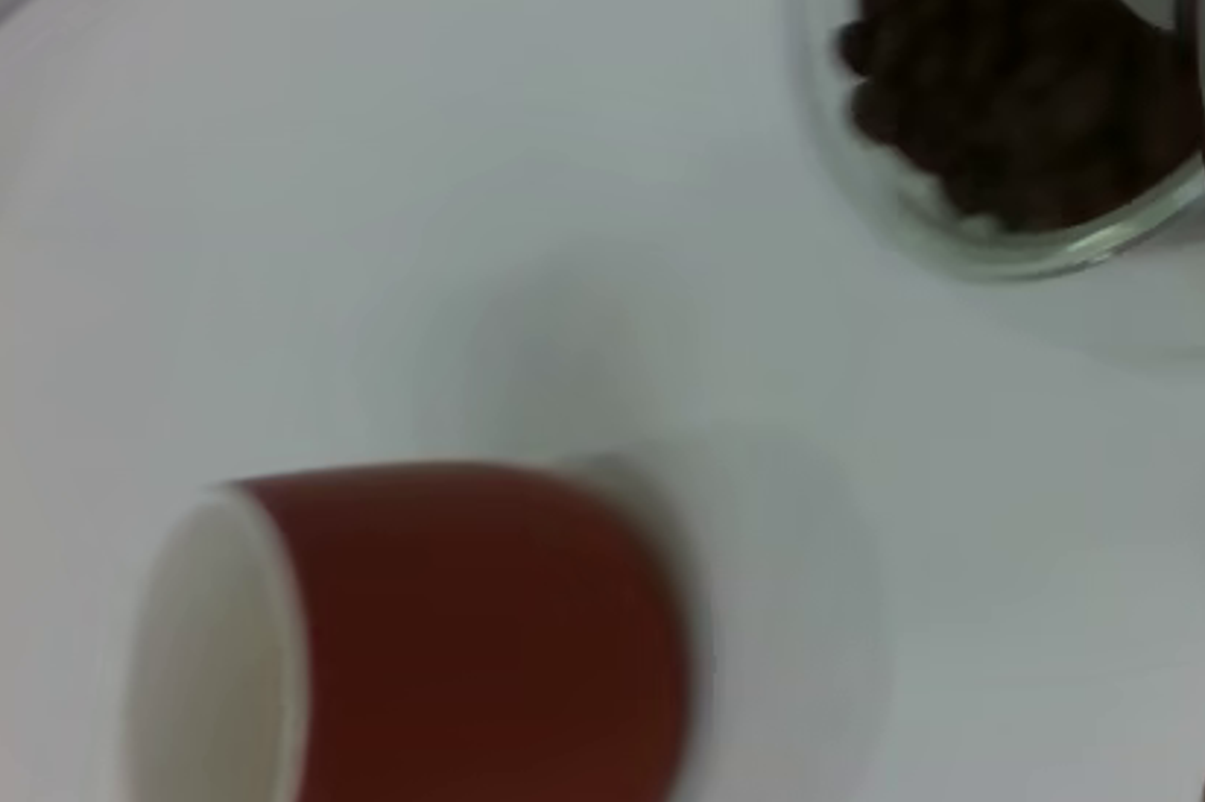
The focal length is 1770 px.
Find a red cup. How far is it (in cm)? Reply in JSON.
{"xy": [408, 692], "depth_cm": 31.4}
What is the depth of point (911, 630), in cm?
31.8
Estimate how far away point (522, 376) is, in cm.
41.6
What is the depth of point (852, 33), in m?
0.226
